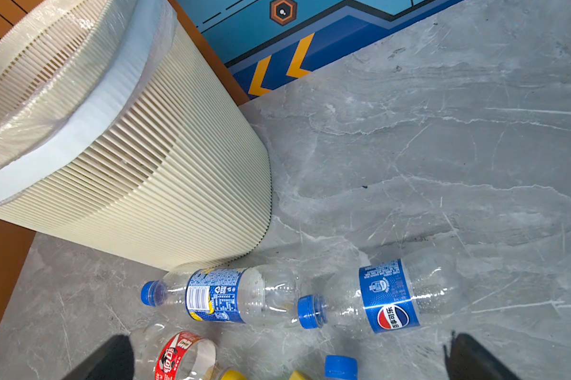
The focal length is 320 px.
(1) Quick one: lateral offset from the jaws to the blue-labelled bottle @ (402, 294)?
Solution: About 10.2 centimetres to the right.
(2) So how far away from us is the blue-labelled bottle @ (402, 294) in this picture?
Solution: Roughly 28.0 centimetres from the viewpoint.
